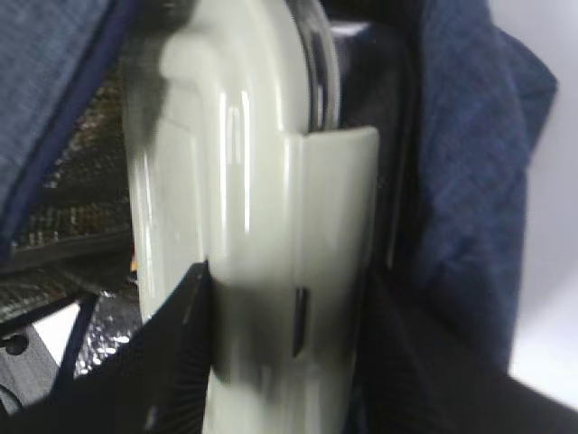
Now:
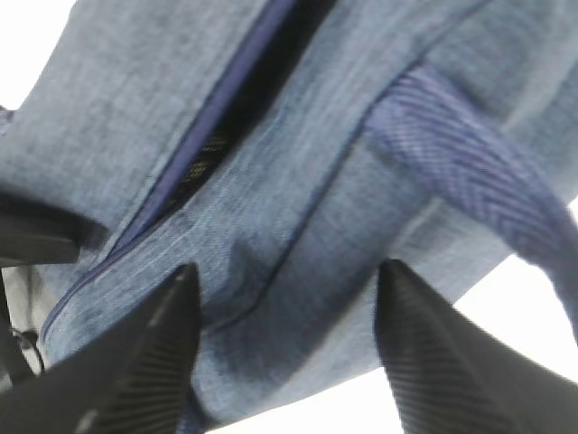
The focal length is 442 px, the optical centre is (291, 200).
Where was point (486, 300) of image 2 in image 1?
out of view
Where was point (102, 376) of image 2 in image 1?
on the gripper
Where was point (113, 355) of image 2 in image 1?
on the gripper
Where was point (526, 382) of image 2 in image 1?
on the gripper
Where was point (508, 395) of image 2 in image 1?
on the gripper
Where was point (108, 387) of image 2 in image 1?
on the gripper
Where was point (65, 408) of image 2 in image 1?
on the gripper
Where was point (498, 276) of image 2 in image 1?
out of view
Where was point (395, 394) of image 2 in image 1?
on the gripper
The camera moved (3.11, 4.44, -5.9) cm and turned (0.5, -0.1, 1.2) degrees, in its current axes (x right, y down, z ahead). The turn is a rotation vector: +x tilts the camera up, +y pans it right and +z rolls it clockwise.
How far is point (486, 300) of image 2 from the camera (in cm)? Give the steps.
Same point in image 1: out of view, so can't triangulate
Depth: about 24.3 cm
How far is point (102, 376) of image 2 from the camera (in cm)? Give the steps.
Same point in image 1: it moves with the camera, so can't triangulate
Depth: about 6.9 cm
